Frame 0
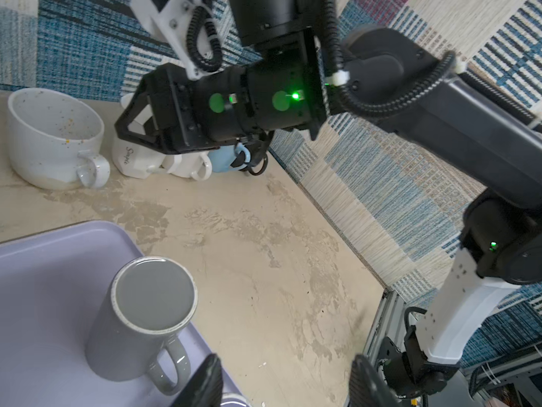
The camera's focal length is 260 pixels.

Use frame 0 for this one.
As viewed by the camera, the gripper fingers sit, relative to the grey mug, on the right.
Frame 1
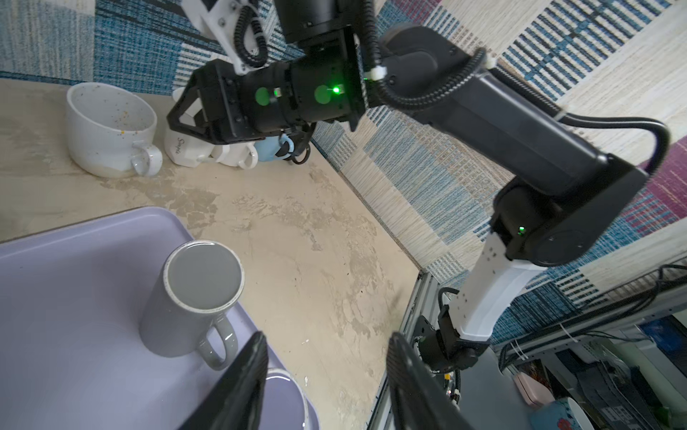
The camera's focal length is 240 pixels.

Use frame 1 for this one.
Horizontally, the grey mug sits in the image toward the left.
